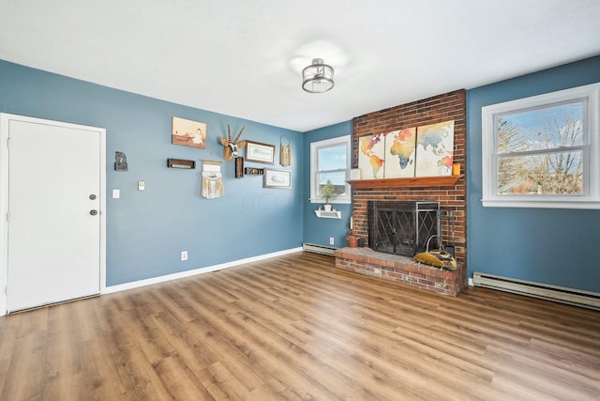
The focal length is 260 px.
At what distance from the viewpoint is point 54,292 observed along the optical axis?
2824 millimetres

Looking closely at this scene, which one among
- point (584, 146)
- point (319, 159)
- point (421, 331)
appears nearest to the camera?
point (421, 331)

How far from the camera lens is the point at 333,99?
12.1 feet

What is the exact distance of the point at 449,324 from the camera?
91.3 inches

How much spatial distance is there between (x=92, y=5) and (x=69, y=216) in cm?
220

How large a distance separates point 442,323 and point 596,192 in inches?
81.8

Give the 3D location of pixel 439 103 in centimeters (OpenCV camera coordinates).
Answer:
(193, -134, 356)

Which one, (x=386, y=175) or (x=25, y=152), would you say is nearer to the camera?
(x=25, y=152)

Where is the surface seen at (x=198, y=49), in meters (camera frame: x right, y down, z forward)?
(-0.96, -1.42, 2.42)

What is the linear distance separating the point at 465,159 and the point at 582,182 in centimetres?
110

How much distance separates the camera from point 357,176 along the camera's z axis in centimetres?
432

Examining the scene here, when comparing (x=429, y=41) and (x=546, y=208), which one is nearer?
(x=429, y=41)

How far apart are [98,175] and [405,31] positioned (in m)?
3.60

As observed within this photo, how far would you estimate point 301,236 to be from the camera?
18.2 ft

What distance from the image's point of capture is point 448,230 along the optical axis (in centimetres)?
348

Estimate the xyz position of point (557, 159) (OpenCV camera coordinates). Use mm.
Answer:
(2824, -453, 2820)

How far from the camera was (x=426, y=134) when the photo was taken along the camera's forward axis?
368 centimetres

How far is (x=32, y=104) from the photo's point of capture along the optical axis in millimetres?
2723

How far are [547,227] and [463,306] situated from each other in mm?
1303

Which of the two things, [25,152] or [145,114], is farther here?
[145,114]

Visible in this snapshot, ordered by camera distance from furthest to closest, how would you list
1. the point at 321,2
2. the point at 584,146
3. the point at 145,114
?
the point at 145,114 > the point at 584,146 > the point at 321,2

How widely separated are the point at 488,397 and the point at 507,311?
4.91 feet

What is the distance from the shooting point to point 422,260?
3.30 metres
